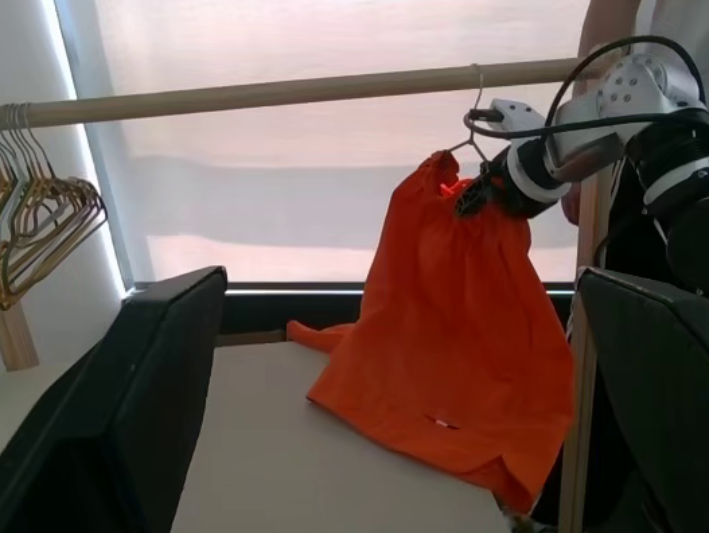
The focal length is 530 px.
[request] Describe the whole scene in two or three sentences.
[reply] An orange piece of clothing hangs from a wooden rod, with a white and black robot arm gripping it near the top. A bunch of hangers is on the left end of the rod, and a pale surface lies below. Two dark gripper fingers reach in from the sides, and a bright, pale screen or covered window is behind everything.
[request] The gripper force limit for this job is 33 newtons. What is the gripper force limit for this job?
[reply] 33 newtons
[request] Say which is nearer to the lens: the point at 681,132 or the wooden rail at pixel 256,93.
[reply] The point at 681,132.
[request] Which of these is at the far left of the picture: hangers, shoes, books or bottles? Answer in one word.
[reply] Hangers
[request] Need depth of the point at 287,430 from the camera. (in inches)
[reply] 20.6 in.
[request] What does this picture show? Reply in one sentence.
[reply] A robot arm is holding an orange garment that is on a hanger hooked over a wooden rod.
